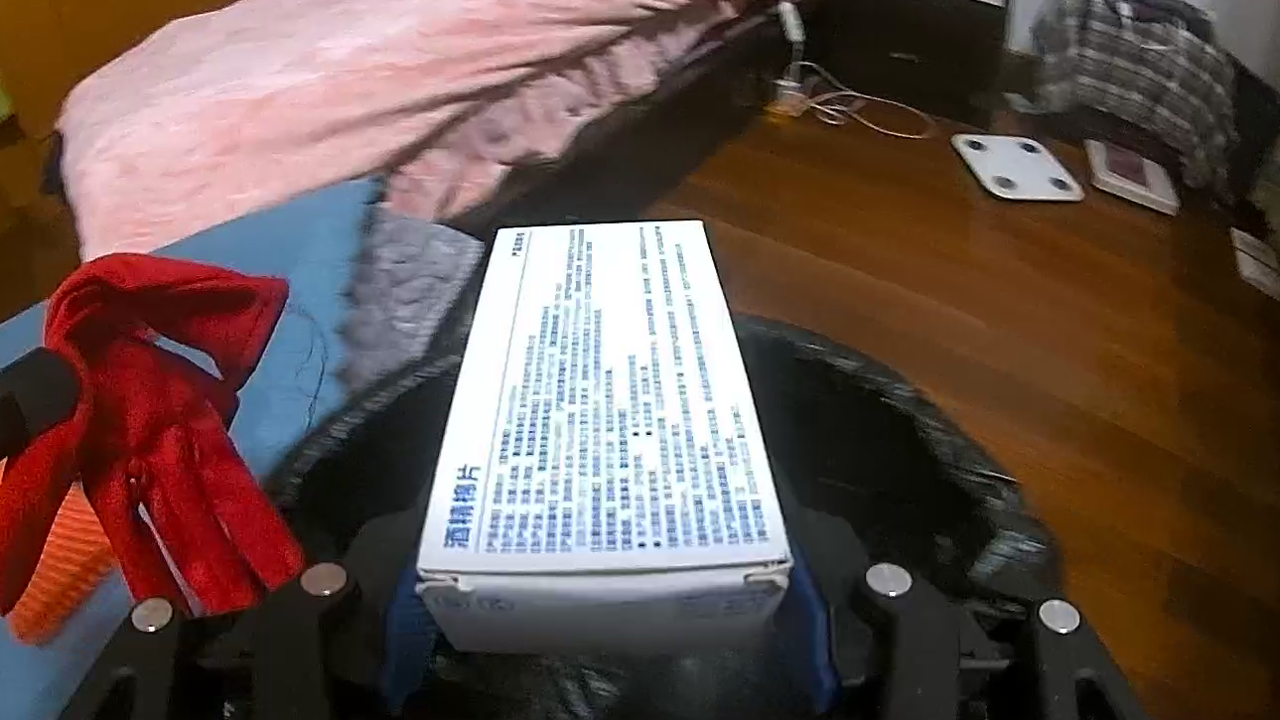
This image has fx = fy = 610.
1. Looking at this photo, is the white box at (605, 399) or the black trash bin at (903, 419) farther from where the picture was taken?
The black trash bin.
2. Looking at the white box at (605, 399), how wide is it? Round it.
Around 5cm.
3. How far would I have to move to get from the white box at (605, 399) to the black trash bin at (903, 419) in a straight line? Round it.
Around 19cm.
